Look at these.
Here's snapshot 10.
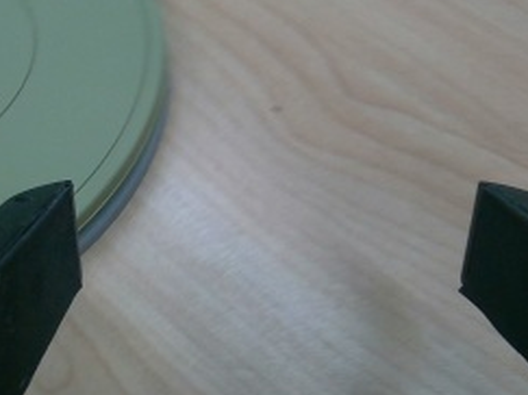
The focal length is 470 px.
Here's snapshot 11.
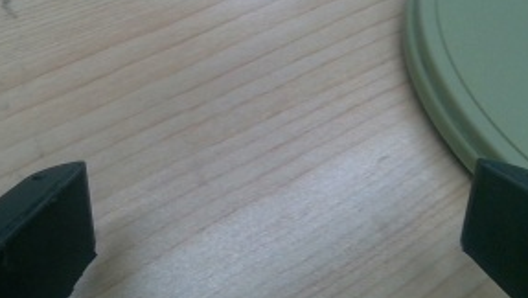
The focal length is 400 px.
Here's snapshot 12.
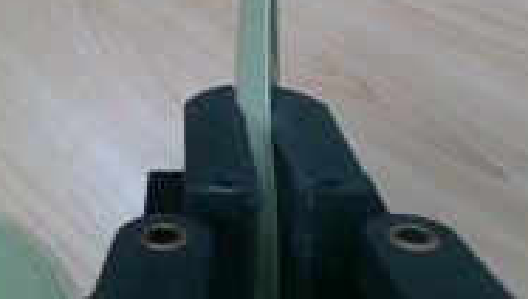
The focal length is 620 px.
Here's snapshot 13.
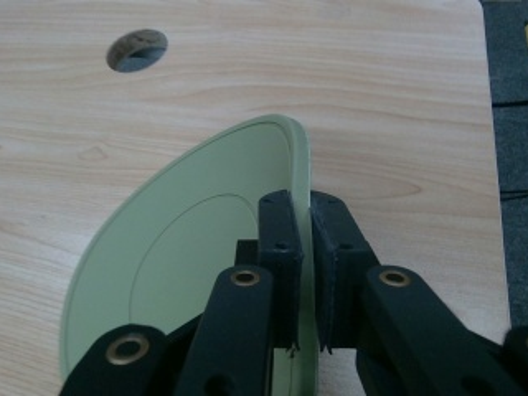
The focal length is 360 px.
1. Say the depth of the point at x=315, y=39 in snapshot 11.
14.7 cm.
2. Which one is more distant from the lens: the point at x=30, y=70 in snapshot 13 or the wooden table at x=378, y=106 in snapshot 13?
The point at x=30, y=70 in snapshot 13.
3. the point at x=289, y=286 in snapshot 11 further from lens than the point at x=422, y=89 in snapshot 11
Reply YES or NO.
NO.
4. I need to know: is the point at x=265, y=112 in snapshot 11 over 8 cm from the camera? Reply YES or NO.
YES.
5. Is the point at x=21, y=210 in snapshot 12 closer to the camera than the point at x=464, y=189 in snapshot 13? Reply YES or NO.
NO.
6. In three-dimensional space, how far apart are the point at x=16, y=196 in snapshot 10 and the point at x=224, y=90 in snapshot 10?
8.9 cm.
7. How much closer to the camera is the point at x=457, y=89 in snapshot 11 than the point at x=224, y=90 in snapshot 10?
3.1 cm.
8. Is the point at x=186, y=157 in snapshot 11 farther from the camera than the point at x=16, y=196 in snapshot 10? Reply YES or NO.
YES.
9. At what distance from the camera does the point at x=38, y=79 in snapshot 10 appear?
14.2 cm.
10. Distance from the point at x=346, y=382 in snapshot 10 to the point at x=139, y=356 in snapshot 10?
5.2 cm.
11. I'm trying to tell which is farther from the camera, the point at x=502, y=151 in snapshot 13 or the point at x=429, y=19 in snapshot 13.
The point at x=502, y=151 in snapshot 13.
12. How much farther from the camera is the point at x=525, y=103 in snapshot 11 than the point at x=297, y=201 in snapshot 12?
4.2 cm.
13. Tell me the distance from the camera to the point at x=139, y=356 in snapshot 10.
11.9 cm.
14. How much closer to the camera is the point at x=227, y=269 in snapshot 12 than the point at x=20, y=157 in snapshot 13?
16.0 cm.
